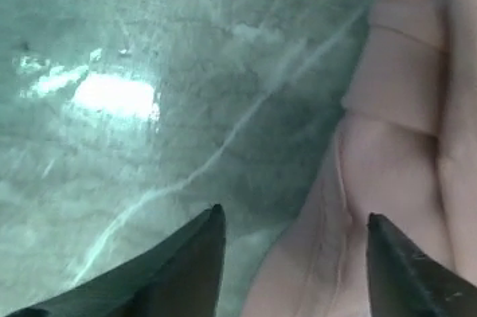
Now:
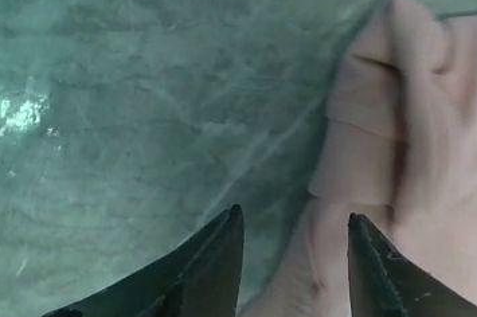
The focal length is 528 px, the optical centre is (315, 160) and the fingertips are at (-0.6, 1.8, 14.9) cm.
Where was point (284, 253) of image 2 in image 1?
[313, 183]
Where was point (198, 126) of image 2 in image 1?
[229, 29]
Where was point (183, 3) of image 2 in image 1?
out of view
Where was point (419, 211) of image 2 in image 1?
[469, 142]
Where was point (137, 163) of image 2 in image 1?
[166, 64]
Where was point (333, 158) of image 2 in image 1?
[371, 67]
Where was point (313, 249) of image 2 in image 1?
[343, 173]
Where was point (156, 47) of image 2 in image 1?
out of view
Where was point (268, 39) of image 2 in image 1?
out of view
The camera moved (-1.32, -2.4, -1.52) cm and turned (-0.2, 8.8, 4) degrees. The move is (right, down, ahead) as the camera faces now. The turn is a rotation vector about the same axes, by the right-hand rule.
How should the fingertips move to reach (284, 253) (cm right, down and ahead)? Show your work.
In image 1: (313, 183)
Lens distortion: small
With the camera's turn undone = (313, 183) rotated by (0.2, -8.8, -4) degrees = (233, 184)
Disparity in y = 184 - 253 = -69 px
Pixels from centre = 184 - 160 = 24 px
Depth = (focal length * move down - pixels from centre * move ahead) / disparity = (528 * (-2.4) - 24 * (-1.52)) / (-69) = (-1267.2 - (-36.48)) / (-69) = -1230.72 / (-69) = 17.8 cm
Right of the camera = (x - centre x) * depth / focal length = (284 - 315) * 17.8 / 528 = -1.0 cm
Down from the camera = (y - centre y) * depth / focal length = (253 - 160) * 17.8 / 528 = 3.1 cm
Offset = (right, down, depth) - fingertips = (-1.0, 3.1, 17.8) - (-0.6, 1.8, 14.9) = (-0.4, 1.3, 2.9) cm
Between the fingers? no
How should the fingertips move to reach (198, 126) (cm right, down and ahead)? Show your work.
In image 1: (229, 29)
Lens distortion: small
With the camera's turn undone = (229, 29) rotated by (0.2, -8.8, -4) degrees = (133, 31)
Disparity in y = 31 - 126 = -95 px
Pixels from centre = 31 - 160 = -129 px
Depth = (focal length * move down - pixels from centre * move ahead) / disparity = (528 * (-2.4) - (-129) * (-1.52)) / (-95) = (-1267.2 - 196.08) / (-95) = -1463.28 / (-95) = 15.4 cm
Right of the camera = (x - centre x) * depth / focal length = (198 - 315) * 15.4 / 528 = -3.4 cm
Down from the camera = (y - centre y) * depth / focal length = (126 - 160) * 15.4 / 528 = -1.0 cm
Offset = (right, down, depth) - fingertips = (-3.4, -1.0, 15.4) - (-0.6, 1.8, 14.9) = (-2.8, -2.8, 0.5) cm
Between the fingers? no
